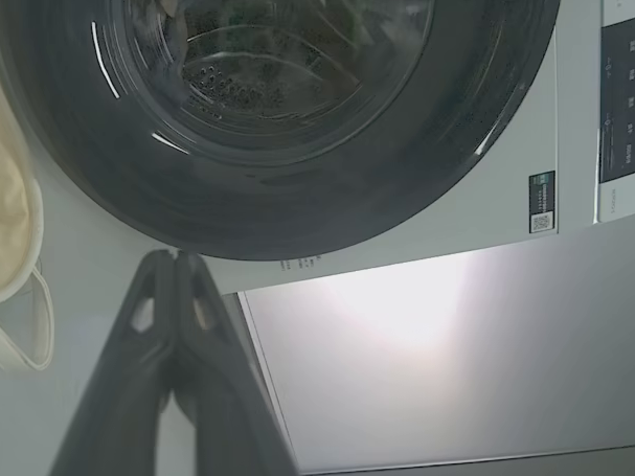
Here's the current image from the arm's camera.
[INFO] 3D distance between the spot at 139,207 and the spot at 76,218: 11.0 cm
[INFO] larger camera distance the spot at 139,207 or the spot at 7,22: the spot at 139,207
[INFO] measured depth of the spot at 76,218: 56.7 cm
[INFO] depth reading for the spot at 466,140: 49.4 cm
[INFO] the spot at 109,95 or the spot at 27,7 in front: the spot at 27,7
[INFO] depth of the spot at 95,81: 46.9 cm
